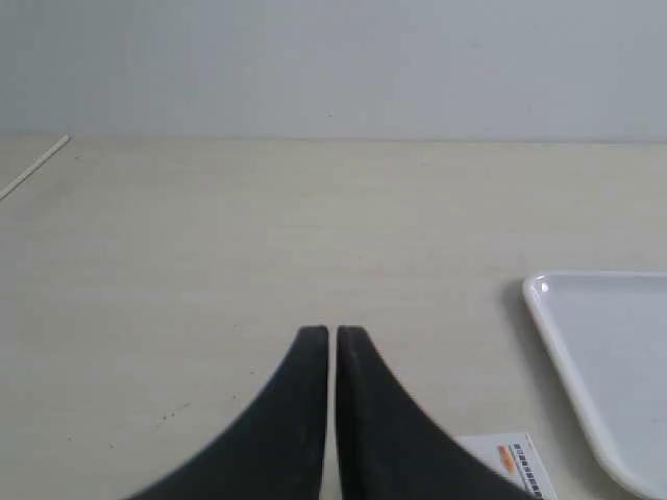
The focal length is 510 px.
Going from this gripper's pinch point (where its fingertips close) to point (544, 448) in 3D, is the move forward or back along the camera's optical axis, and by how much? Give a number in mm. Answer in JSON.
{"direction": "forward", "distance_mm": 176}

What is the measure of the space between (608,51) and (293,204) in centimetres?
40.9

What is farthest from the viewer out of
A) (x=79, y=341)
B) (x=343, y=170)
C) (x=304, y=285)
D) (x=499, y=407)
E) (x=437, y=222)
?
(x=343, y=170)

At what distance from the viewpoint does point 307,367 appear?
0.094 metres

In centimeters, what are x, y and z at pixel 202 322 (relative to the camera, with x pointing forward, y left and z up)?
(38.8, 9.7, -7.2)

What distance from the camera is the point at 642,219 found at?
49.9 cm

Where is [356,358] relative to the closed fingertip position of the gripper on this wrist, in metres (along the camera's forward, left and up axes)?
(-0.022, -0.003, 0.007)

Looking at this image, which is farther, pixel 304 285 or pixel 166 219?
pixel 166 219

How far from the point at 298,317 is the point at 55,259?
0.760 ft

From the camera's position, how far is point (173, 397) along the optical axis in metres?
0.330

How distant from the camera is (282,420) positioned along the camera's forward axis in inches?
3.04

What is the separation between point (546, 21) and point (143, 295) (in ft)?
1.687

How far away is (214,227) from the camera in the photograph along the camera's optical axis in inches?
19.69

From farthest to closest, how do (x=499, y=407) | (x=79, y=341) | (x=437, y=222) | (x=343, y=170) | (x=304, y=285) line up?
1. (x=343, y=170)
2. (x=437, y=222)
3. (x=304, y=285)
4. (x=79, y=341)
5. (x=499, y=407)

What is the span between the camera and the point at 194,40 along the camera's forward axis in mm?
608

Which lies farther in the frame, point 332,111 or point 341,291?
point 332,111

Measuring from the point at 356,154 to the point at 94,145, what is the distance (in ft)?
1.115

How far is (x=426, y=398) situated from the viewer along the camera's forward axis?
1.066 feet

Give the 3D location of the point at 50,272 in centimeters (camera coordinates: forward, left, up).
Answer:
(44.1, 23.9, -3.9)

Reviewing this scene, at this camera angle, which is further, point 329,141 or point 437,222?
point 329,141

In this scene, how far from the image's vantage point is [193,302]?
40.8 centimetres

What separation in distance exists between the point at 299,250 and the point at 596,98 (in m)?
0.433

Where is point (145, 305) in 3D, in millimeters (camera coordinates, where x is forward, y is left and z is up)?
(404, 146, -62)

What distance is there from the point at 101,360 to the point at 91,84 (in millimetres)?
421

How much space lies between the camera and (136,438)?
0.306m

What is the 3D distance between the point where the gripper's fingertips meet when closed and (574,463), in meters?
0.237

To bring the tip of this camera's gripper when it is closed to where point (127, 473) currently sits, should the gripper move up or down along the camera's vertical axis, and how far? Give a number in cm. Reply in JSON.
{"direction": "down", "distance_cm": 10.5}
